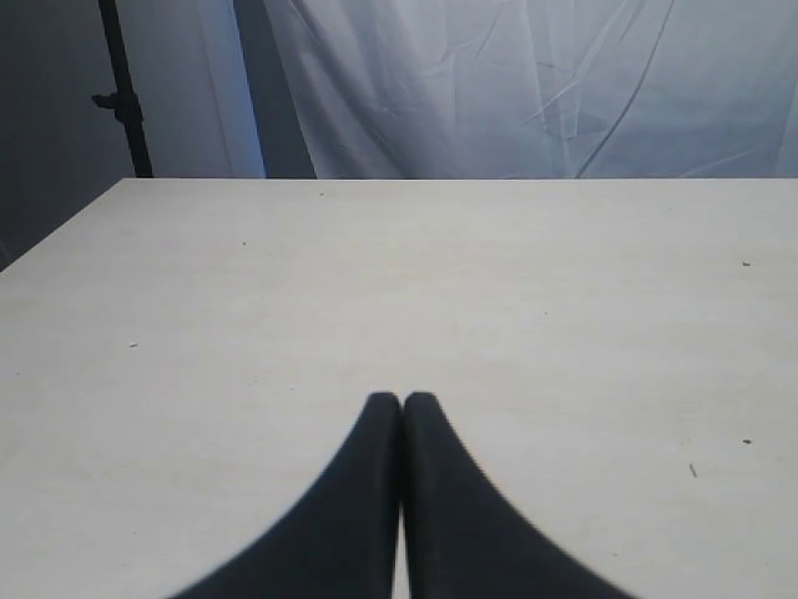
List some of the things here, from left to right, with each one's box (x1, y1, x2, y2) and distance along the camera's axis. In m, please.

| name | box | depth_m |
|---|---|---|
| black metal pole | [92, 0, 153, 177] | 0.723 |
| white plastic sheet | [264, 0, 798, 178] | 0.763 |

